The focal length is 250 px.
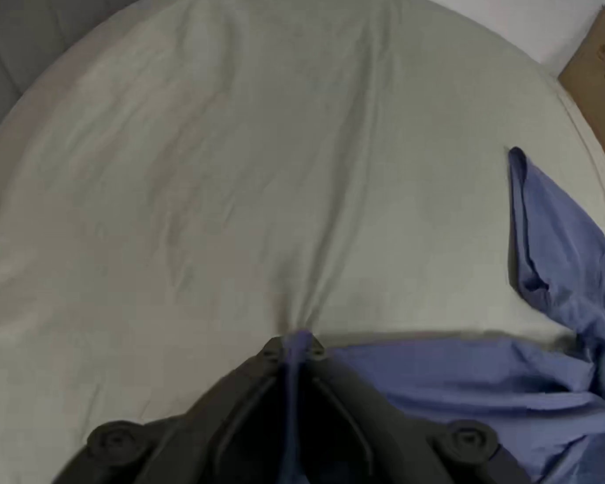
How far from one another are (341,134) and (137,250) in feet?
0.52

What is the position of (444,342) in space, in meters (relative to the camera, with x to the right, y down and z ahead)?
(0.083, 0.059, 0.125)

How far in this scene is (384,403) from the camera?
63 millimetres

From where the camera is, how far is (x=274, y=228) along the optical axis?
13.9cm

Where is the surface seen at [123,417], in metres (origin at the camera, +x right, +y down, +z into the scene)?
(-0.096, 0.097, 0.091)

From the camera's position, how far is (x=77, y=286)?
11.4cm

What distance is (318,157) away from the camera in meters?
0.16

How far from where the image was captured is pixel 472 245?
0.15 metres

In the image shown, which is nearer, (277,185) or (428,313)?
(428,313)

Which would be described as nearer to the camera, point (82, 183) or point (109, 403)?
point (109, 403)

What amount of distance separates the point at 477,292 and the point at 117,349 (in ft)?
0.72

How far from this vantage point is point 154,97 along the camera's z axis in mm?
177

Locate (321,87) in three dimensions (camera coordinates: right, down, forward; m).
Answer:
(0.018, -0.134, 0.191)

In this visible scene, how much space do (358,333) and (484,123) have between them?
0.26 m

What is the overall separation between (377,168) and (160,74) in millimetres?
235

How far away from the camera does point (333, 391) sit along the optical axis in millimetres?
70

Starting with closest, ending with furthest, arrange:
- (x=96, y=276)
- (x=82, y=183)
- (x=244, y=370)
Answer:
(x=244, y=370) < (x=96, y=276) < (x=82, y=183)

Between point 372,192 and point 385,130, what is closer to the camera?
point 372,192

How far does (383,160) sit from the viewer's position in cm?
16.5

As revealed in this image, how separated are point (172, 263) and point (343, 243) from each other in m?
0.10

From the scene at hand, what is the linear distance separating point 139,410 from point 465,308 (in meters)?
0.20

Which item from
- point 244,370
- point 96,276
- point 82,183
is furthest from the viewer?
point 82,183

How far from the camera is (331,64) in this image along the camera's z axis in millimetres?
209
